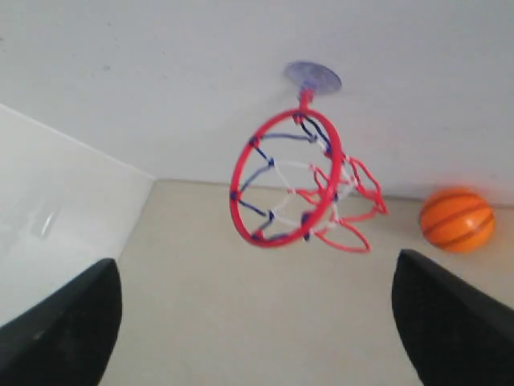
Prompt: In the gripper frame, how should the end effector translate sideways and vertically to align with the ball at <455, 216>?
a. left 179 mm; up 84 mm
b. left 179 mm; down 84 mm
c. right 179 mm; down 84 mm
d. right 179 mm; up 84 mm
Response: c

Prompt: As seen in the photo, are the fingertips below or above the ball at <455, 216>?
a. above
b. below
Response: b

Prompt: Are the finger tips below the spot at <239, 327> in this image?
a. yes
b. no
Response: b

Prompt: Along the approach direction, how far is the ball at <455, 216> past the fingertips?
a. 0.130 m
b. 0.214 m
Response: b

